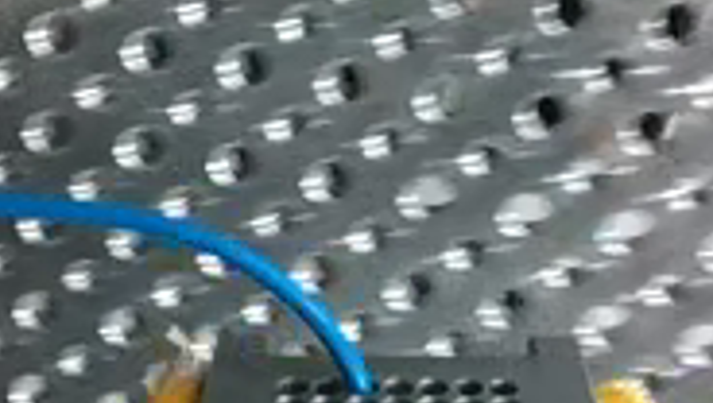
### Tell me how far into the scene the spot at x=699, y=125 sits, measured from the camera.
about 21.2cm

### The spot at x=315, y=385 nearer to the lens than the spot at x=567, y=44?
yes

### Along the viewing direction, how far away is the spot at x=249, y=52?
about 22.6cm

